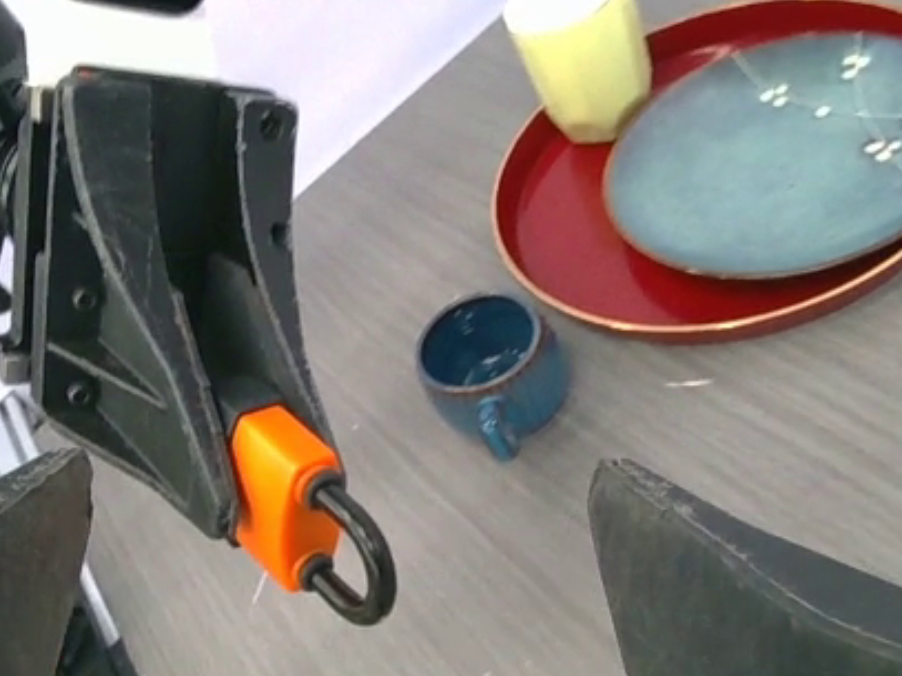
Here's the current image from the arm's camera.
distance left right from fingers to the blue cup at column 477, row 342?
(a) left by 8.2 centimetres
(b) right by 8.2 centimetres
(b) right by 8.2 centimetres
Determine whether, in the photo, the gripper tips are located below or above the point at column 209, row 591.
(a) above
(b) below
(a) above
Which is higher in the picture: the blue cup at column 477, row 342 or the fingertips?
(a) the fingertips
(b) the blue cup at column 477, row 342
(b) the blue cup at column 477, row 342
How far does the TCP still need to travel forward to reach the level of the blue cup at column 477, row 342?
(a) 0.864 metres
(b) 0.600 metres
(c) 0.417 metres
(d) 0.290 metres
(d) 0.290 metres
